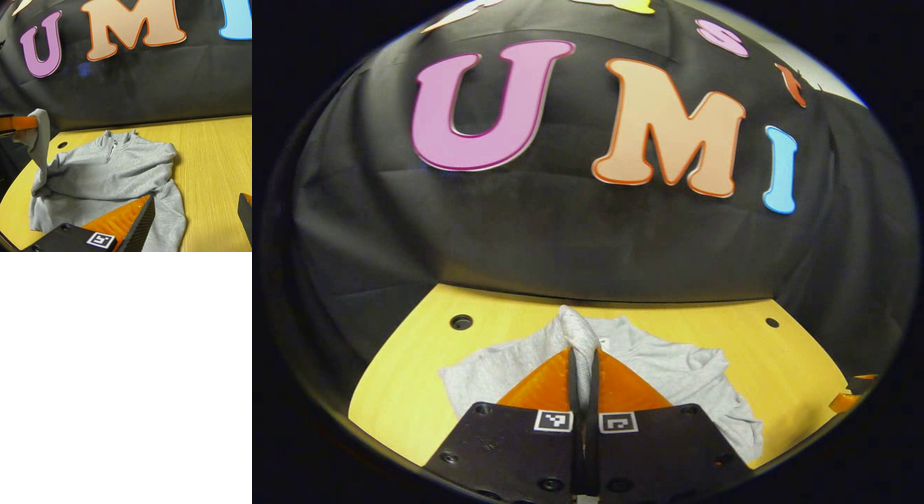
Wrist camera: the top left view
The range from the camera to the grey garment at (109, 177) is 422 mm.
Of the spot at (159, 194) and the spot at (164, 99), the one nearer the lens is the spot at (159, 194).
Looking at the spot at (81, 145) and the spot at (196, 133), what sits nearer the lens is the spot at (196, 133).
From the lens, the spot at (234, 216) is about 221 mm away.
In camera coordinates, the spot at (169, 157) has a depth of 403 mm.
